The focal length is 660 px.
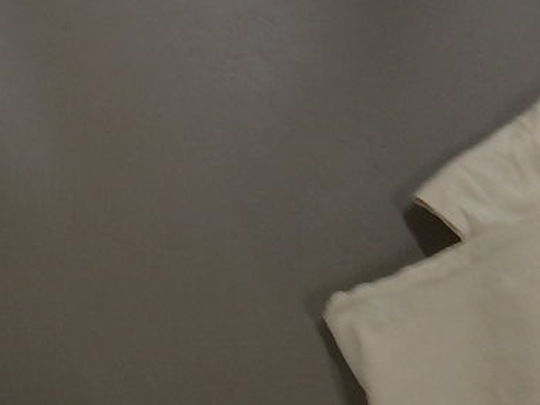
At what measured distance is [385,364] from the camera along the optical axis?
0.288 meters

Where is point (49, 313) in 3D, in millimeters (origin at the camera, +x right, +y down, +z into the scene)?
(-94, 47, 277)

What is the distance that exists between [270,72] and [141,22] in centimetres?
7.5

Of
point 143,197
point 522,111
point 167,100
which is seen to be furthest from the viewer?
point 522,111

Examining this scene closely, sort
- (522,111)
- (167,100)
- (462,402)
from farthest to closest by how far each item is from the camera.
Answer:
1. (522,111)
2. (167,100)
3. (462,402)

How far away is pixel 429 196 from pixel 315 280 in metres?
0.070

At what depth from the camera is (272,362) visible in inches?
11.09

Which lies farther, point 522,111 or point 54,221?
point 522,111

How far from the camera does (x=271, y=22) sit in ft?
1.195

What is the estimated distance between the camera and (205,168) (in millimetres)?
319

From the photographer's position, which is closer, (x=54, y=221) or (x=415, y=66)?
(x=54, y=221)

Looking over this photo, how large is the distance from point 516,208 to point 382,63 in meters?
0.101

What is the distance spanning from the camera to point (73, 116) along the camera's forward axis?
1.053ft

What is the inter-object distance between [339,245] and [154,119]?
0.360 feet

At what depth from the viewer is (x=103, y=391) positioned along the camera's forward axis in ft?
0.874

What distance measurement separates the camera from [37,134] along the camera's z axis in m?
0.314

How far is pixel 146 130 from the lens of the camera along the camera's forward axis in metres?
0.323

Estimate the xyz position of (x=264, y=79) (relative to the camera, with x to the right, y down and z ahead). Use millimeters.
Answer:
(-3, -64, 347)

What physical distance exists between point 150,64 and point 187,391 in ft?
0.549

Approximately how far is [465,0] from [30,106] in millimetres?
250

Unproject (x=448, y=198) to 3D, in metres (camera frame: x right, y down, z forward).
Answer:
(0.084, -0.002, 0.325)

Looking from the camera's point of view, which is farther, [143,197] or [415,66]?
[415,66]

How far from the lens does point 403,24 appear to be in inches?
14.80
